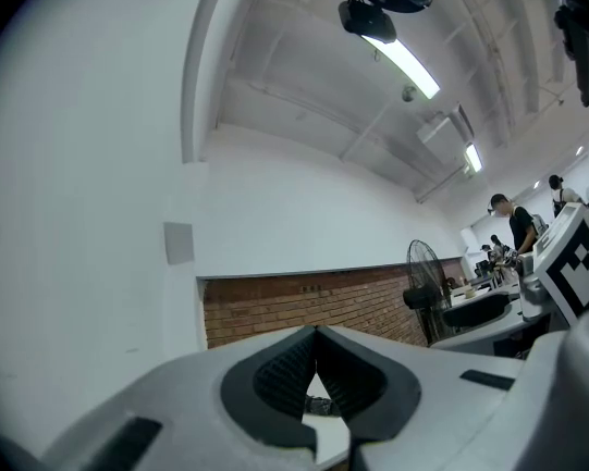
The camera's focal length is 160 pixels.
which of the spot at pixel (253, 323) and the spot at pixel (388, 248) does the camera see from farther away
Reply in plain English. The spot at pixel (388, 248) sits farther back.
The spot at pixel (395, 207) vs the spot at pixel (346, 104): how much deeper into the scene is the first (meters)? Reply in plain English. Roughly 0.70 m.
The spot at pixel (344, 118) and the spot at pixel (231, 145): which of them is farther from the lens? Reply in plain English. Looks like the spot at pixel (344, 118).
